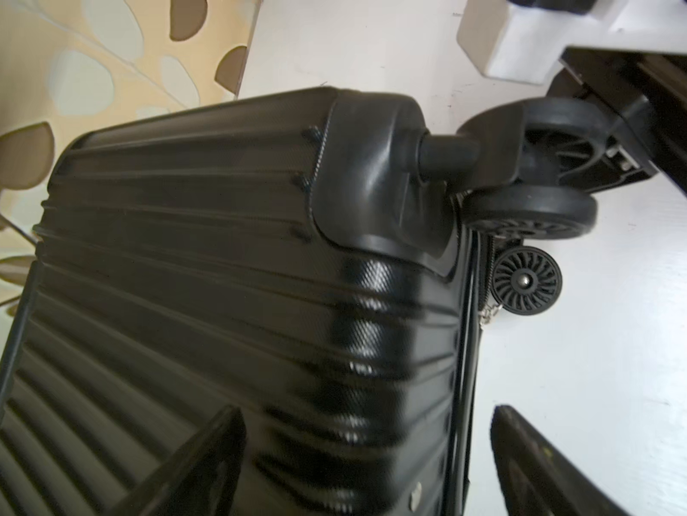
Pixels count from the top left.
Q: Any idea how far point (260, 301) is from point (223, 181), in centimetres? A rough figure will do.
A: 6 centimetres
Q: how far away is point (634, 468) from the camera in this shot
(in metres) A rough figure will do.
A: That's 0.20 metres.
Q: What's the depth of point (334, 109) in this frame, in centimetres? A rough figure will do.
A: Around 11 centimetres.
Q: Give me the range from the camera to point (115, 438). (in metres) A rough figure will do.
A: I'd say 0.15 metres.
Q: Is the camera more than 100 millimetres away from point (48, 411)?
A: Yes
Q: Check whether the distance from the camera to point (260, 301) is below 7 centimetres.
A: No
